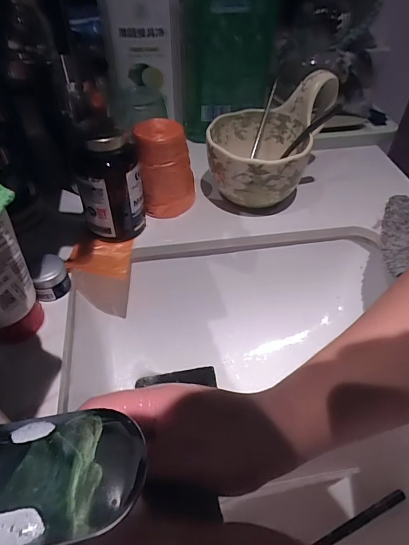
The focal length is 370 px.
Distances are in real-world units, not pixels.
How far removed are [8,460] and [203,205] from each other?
0.35 metres

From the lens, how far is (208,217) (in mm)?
434

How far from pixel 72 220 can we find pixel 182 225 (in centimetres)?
12.4

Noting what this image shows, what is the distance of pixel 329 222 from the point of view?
16.82 inches

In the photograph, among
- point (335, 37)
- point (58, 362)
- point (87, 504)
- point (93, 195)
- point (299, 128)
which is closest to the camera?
point (87, 504)

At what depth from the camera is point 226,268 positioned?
43.4 centimetres

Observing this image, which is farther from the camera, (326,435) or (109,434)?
(326,435)

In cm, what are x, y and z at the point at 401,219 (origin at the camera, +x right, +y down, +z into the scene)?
(21.5, -5.8, 40.8)

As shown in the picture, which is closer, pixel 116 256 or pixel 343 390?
pixel 343 390

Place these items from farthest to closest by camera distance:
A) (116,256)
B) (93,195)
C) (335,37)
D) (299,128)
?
(335,37), (299,128), (116,256), (93,195)

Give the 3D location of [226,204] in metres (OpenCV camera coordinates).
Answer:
(0.026, -0.079, 0.435)

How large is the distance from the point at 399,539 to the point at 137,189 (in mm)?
388

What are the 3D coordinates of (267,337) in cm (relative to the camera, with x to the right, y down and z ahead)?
(7.6, 7.8, 45.0)

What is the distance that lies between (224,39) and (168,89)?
88mm

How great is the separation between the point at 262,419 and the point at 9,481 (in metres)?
0.15

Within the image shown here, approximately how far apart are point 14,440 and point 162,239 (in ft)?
0.91

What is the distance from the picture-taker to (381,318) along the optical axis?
0.28m

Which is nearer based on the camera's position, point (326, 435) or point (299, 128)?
point (326, 435)

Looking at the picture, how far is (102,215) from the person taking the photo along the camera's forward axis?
369 millimetres

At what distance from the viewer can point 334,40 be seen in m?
0.48

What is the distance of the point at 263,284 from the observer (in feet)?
1.46

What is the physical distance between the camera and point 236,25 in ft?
1.45

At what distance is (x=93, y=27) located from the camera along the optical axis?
1.556ft
